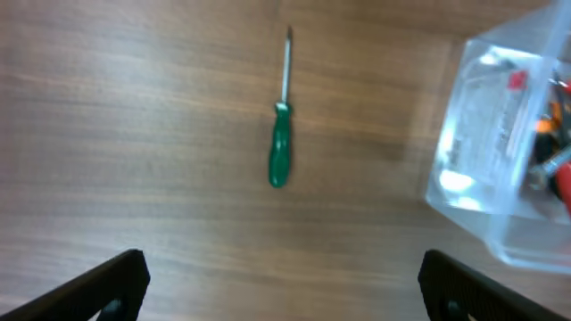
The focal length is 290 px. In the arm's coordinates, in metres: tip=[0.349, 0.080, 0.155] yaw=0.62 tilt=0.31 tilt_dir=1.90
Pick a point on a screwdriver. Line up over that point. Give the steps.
Screwdriver: pixel (280, 154)
Where the gripper would land: (267, 172)
Gap right in the picture ≈ 0.011 m
Gap up in the picture ≈ 0.015 m
Picture right, in the arm's axes = (cos(yaw), sin(yaw)) = (cos(0.62), sin(0.62)) = (0.814, 0.581)
Picture up, in the arm's axes = (-sin(yaw), cos(yaw)) = (-0.581, 0.814)
Move = gap right × picture right + gap up × picture up = 0.011 × (0.814, 0.581) + 0.015 × (-0.581, 0.814) = (0.000, 0.019) m
New position = tip + move = (0.349, 0.080) + (0.000, 0.019) = (0.349, 0.099) m
Length of the move = √(0.000² + 0.019²) = 0.019 m
Already lined up (within 0.02 m)? 0.019 < 0.02, so yes
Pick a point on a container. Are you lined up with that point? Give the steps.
Container: pixel (486, 197)
Where the gripper would land: (267, 172)
Gap right in the picture ≈ 0.149 m
Gap up in the picture ≈ -0.005 m
Picture right, in the arm's axes = (cos(yaw), sin(yaw)) = (cos(0.62), sin(0.62)) = (0.814, 0.581)
Picture up, in the arm's axes = (-sin(yaw), cos(yaw)) = (-0.581, 0.814)
Move = gap right × picture right + gap up × picture up = 0.149 × (0.814, 0.581) + (-0.005) × (-0.581, 0.814) = (0.124, 0.082) m
New position = tip + move = (0.349, 0.080) + (0.124, 0.082) = (0.473, 0.162) m
Length of the move = √(0.124² + 0.082²) = 0.149 m
Lined up (within 0.02 m)? 0.149 ≥ 0.02, so no
